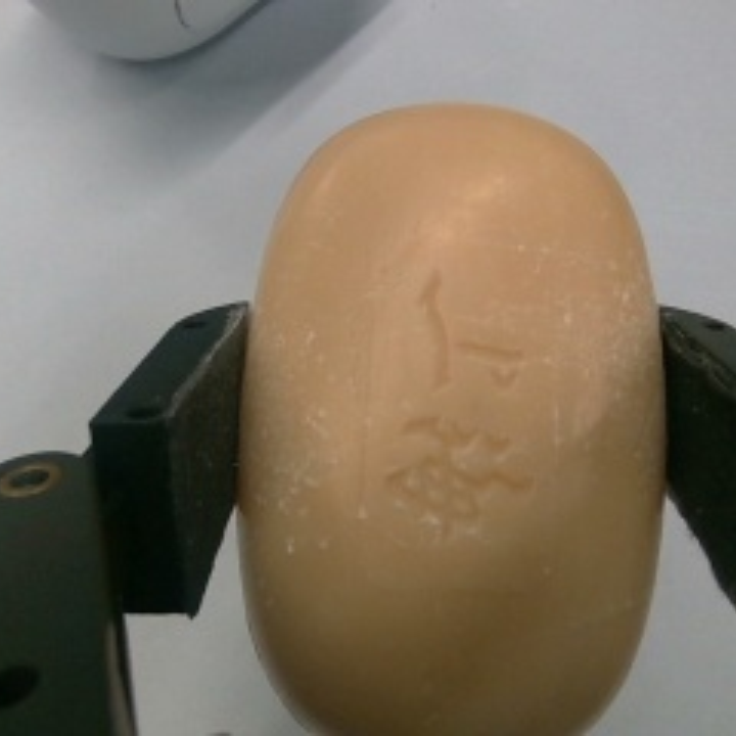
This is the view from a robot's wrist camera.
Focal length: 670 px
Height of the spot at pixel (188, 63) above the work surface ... 0 millimetres
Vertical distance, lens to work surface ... 187 millimetres
